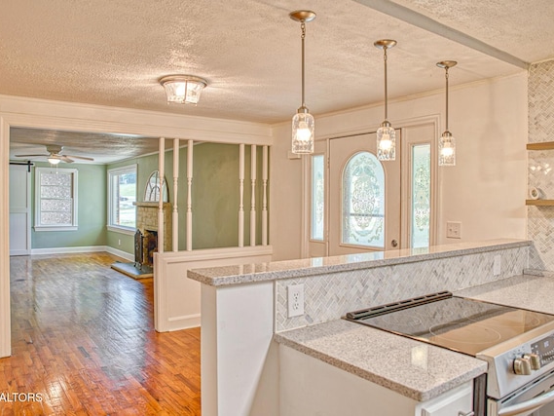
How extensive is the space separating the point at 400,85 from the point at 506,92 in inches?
27.0

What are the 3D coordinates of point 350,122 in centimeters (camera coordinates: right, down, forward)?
(68, -79, 396)

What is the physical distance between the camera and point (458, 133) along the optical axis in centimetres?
313

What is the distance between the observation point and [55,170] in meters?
9.81

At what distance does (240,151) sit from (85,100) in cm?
171

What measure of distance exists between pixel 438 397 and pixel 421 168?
8.19 ft

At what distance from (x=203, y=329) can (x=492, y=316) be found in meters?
1.21

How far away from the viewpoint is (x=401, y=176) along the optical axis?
138 inches

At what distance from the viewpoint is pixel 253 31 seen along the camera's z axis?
2.11 metres

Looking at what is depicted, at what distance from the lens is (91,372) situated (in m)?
3.17

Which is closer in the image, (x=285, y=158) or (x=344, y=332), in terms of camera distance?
(x=344, y=332)

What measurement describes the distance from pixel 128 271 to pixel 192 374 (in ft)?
15.3

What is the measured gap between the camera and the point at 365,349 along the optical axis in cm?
138

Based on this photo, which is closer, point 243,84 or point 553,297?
point 553,297

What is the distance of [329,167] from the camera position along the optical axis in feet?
13.7

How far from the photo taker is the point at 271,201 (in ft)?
16.4

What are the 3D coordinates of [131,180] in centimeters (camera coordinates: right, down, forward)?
(-315, -59, 916)

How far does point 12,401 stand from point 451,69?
11.6 ft

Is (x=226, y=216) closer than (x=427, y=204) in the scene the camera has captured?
No

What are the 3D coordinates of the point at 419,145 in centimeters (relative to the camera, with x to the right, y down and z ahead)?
(112, -49, 340)

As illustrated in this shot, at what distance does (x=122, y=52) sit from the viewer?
241cm

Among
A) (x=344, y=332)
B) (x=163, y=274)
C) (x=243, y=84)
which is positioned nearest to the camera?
(x=344, y=332)

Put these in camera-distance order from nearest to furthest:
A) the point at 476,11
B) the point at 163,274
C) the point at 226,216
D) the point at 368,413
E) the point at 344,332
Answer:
1. the point at 368,413
2. the point at 344,332
3. the point at 476,11
4. the point at 163,274
5. the point at 226,216
